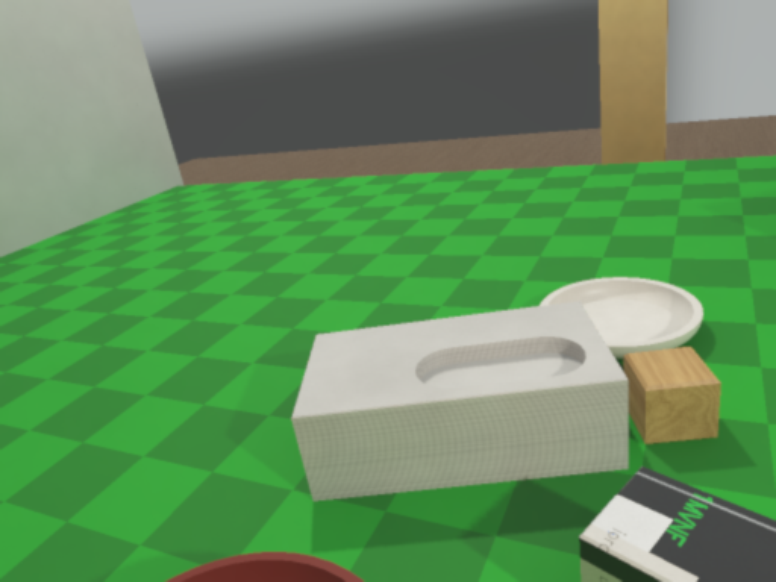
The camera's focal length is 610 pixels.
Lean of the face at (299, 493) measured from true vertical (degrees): 90°
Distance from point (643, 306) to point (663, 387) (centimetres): 11.7 cm
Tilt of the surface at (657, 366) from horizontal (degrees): 0°
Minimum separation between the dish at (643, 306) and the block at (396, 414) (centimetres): 0.9 cm
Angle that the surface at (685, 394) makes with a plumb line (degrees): 1°
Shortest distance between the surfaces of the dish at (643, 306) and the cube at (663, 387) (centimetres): 2.8 cm
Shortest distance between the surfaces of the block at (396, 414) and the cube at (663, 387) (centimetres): 1.0 cm
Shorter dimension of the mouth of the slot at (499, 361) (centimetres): 3.1 cm
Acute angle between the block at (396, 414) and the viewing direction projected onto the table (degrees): 84°
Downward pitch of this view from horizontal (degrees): 23°
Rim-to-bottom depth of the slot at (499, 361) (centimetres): 0.8 cm
